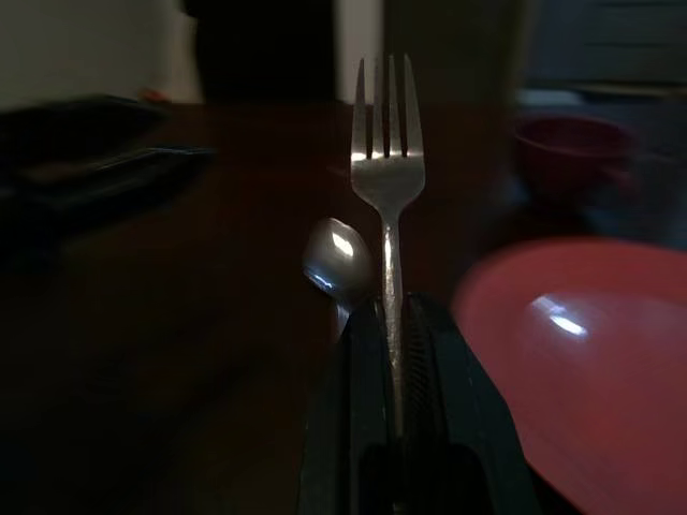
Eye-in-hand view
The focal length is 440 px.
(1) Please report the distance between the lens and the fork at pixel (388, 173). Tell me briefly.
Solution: The camera is 134 mm from the fork at pixel (388, 173).
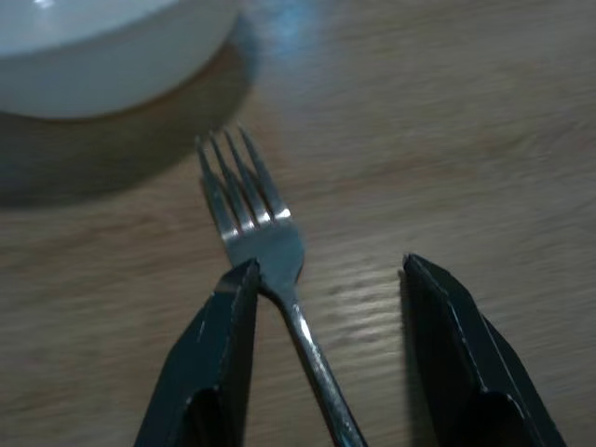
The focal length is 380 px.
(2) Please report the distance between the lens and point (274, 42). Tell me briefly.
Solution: The camera is 157 mm from point (274, 42).
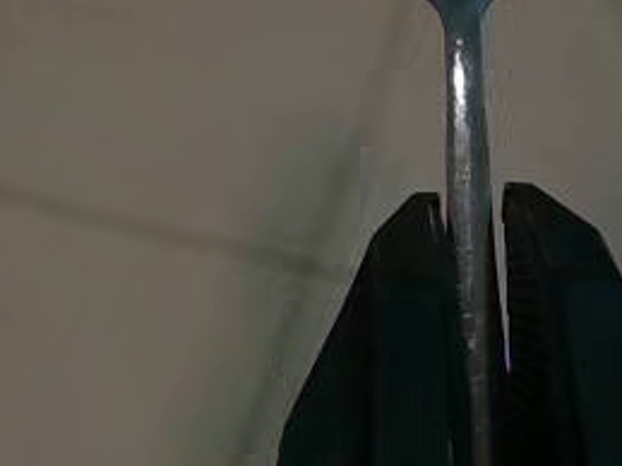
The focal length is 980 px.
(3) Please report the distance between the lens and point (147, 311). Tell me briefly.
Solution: The camera is 892 mm from point (147, 311).
